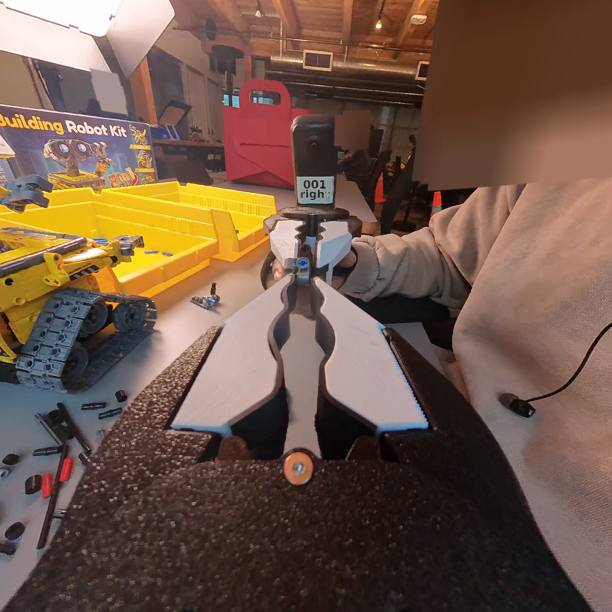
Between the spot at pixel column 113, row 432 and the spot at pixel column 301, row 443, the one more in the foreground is the spot at pixel column 113, row 432.
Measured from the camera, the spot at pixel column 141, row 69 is 122 inches away.
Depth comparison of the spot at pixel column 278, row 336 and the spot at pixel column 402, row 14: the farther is the spot at pixel column 402, row 14.
